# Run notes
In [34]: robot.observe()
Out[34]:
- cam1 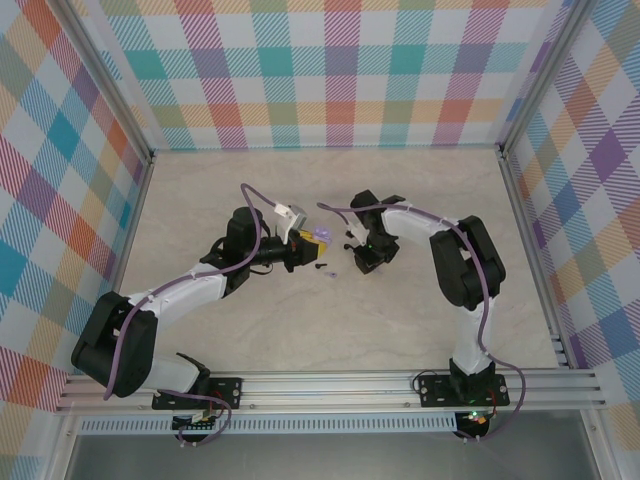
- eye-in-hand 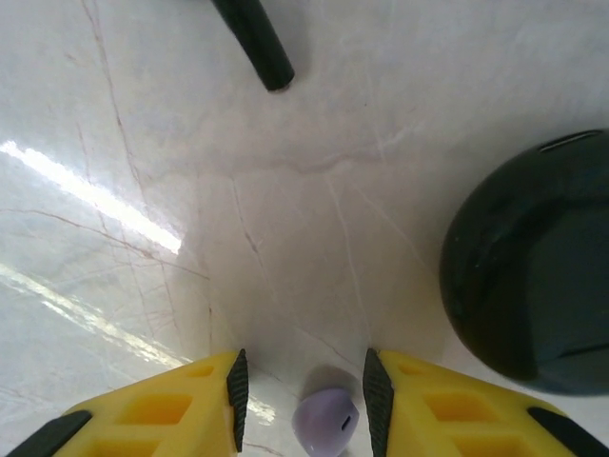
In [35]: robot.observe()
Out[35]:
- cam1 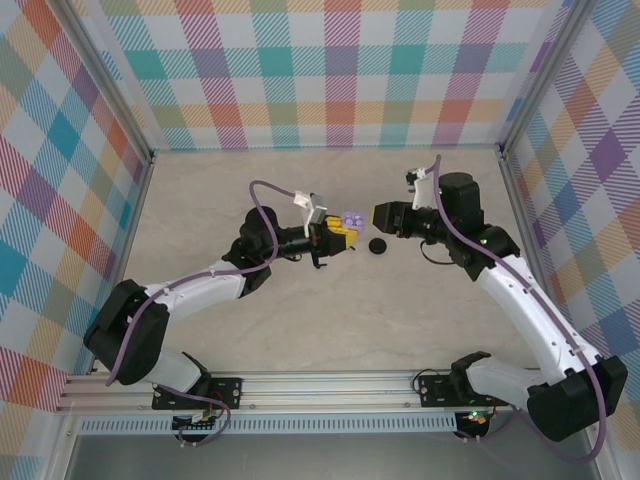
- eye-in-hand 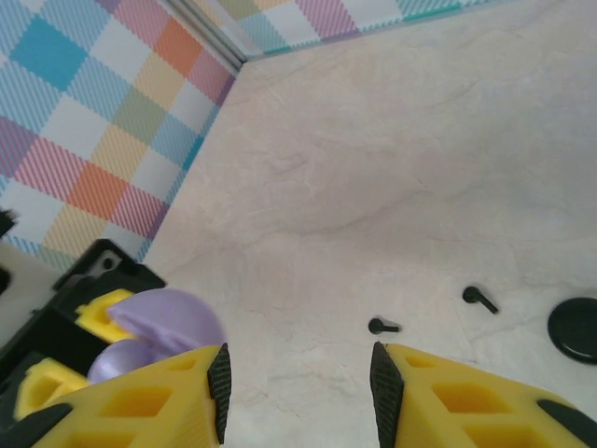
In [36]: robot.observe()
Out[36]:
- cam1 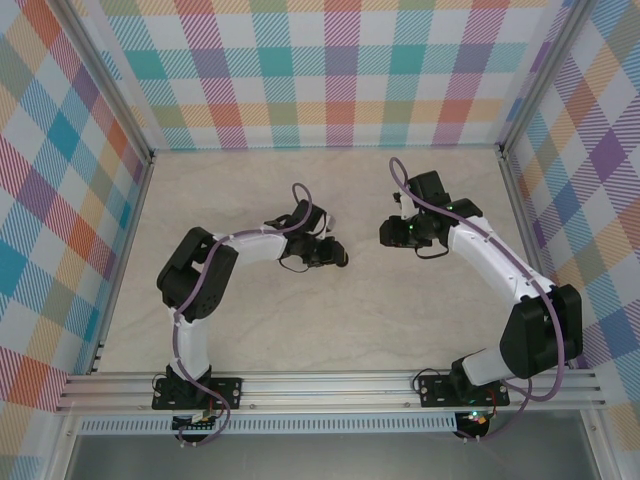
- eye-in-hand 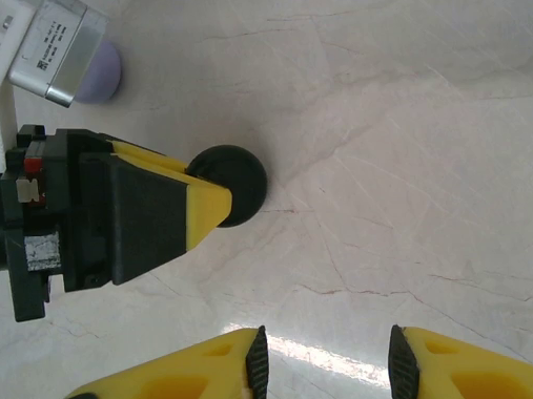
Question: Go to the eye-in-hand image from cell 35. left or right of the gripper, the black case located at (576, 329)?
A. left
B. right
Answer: B

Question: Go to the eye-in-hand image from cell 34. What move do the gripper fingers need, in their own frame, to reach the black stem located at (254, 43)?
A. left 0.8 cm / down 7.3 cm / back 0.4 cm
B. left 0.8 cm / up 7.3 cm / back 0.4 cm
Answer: B

